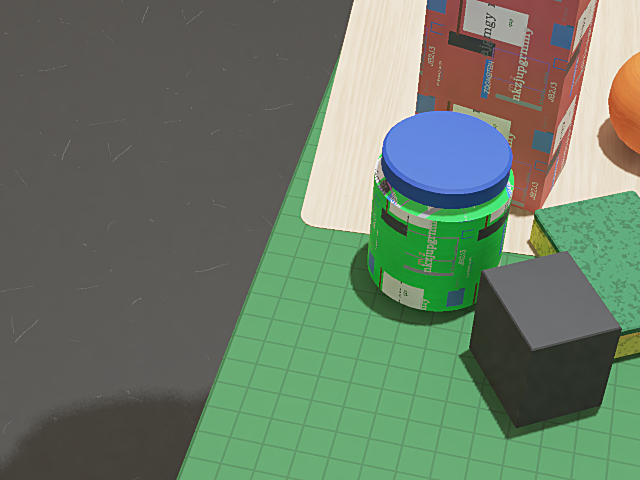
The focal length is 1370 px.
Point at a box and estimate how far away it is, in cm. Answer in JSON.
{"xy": [543, 338], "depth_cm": 73.8}
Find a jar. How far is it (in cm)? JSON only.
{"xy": [439, 209], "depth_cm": 78.3}
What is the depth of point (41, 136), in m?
2.150
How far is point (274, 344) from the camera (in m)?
0.818
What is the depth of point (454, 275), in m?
0.813
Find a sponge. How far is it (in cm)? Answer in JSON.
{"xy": [600, 252], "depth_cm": 84.7}
